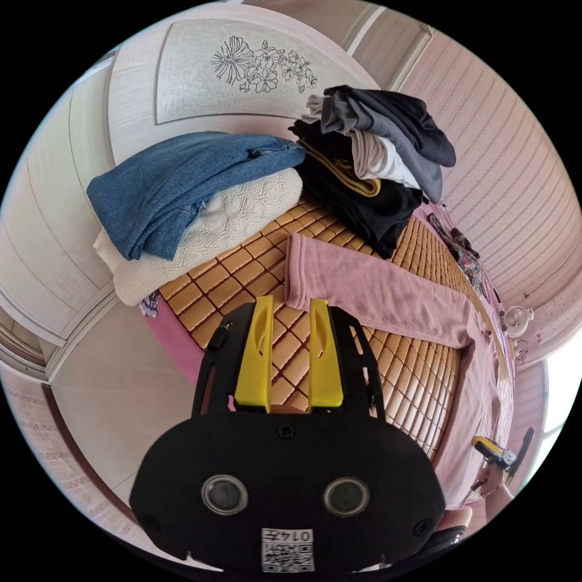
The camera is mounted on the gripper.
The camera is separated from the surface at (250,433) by 4.4 cm.
